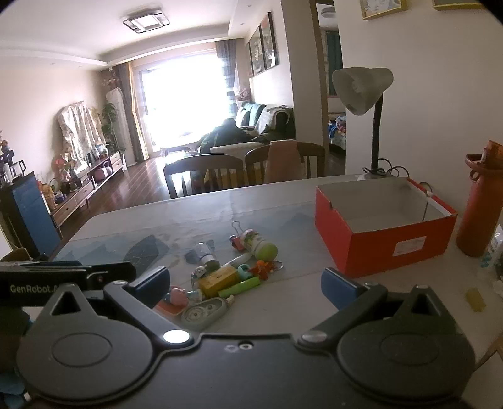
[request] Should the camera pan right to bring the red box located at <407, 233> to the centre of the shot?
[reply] yes
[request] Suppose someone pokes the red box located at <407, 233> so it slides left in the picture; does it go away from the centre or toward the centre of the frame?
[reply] toward the centre
